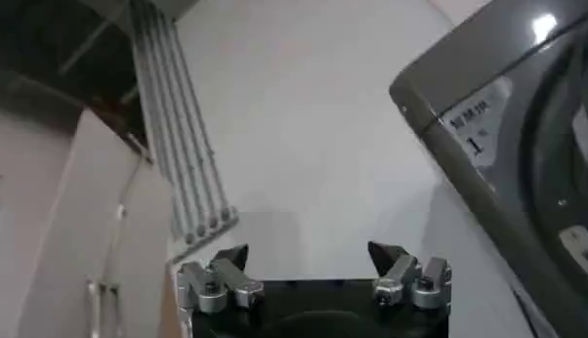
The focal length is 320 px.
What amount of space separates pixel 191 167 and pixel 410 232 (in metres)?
1.443

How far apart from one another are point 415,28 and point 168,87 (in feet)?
6.092

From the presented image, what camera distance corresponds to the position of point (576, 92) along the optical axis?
50.0 centimetres

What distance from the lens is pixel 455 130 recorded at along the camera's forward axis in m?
0.569

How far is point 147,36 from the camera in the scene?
2.973m

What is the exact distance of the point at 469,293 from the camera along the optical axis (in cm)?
114.0

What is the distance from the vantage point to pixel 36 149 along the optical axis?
2.819m

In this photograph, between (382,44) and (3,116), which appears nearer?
(382,44)

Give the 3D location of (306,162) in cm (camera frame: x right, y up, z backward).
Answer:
(6.5, 3.2, -170.6)

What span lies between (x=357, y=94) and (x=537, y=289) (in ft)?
4.331

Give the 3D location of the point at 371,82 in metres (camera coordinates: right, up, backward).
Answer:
(0.398, 0.441, -1.654)

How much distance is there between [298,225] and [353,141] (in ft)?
1.638

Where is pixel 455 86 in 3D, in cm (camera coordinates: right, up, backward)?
(29.4, 15.0, -58.5)

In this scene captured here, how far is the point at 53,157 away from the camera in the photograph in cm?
291.8

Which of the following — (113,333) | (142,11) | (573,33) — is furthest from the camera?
(142,11)

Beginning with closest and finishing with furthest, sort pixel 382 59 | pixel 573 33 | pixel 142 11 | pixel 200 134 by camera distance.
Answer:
pixel 573 33, pixel 382 59, pixel 200 134, pixel 142 11

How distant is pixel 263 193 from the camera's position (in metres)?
1.790

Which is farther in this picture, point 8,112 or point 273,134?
point 8,112

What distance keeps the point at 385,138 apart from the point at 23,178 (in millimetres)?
2813

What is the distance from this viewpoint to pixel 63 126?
3195 mm

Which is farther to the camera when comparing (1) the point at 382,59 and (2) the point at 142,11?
(2) the point at 142,11

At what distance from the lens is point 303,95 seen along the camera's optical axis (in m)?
1.863

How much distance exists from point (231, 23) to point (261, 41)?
1.377 ft
